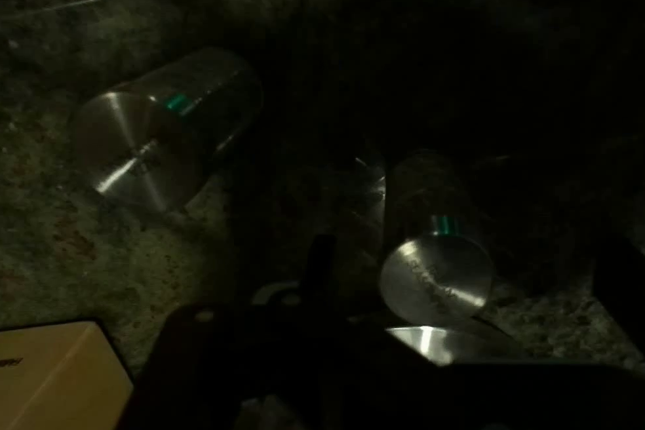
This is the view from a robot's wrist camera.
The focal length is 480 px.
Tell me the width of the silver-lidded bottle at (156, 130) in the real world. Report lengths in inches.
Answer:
2 in.
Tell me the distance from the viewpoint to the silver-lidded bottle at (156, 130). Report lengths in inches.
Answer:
6 in.
